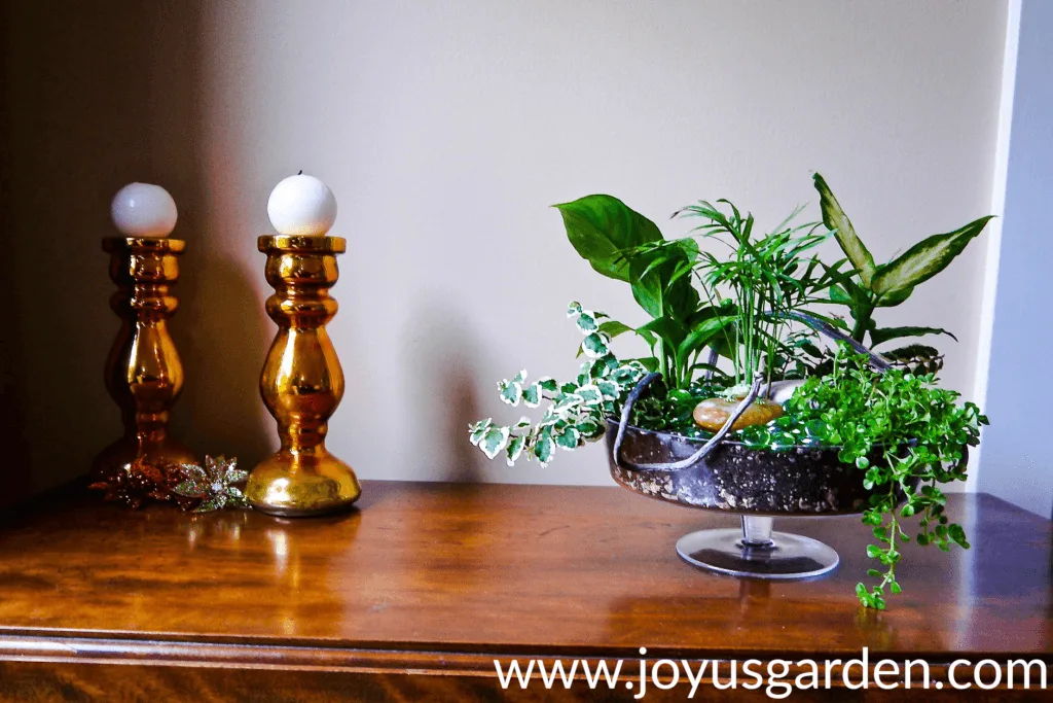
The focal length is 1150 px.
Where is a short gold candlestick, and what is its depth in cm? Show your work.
Position in the image: (302, 383)
Endpoints: (300, 237), (302, 514)
Span in pixels = sqrt((302 - 300)^2 + (514 - 237)^2) = 277 px
Physical span ≈ 30.7 cm
Depth = focal length * physical span / span in pixels = 1150 * 30.7 / 277 = 127.5 cm
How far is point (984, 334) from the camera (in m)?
1.44
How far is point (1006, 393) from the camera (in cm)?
144.1
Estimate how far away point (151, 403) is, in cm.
135.3
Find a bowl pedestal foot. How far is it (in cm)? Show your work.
Position in the image: (758, 553)
Endpoints: (676, 543), (838, 559)
Span in pixels = sqrt((838 - 676)^2 + (559 - 543)^2) = 163 px
Physical span ≈ 16.4 cm
Depth = focal length * physical span / span in pixels = 1150 * 16.4 / 163 = 115.7 cm
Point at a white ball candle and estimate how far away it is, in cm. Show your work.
Position in the image: (301, 207)
Endpoints: (266, 203), (335, 211)
Span in pixels = sqrt((335 - 266)^2 + (211 - 203)^2) = 69 px
Physical span ≈ 7.5 cm
Depth = focal length * physical span / span in pixels = 1150 * 7.5 / 69 = 125.0 cm
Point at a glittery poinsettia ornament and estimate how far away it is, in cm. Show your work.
Position in the image: (139, 484)
Endpoints: (91, 489), (181, 478)
Span in pixels = sqrt((181 - 91)^2 + (489 - 478)^2) = 91 px
Physical span ≈ 10.3 cm
Depth = focal length * physical span / span in pixels = 1150 * 10.3 / 91 = 130.2 cm
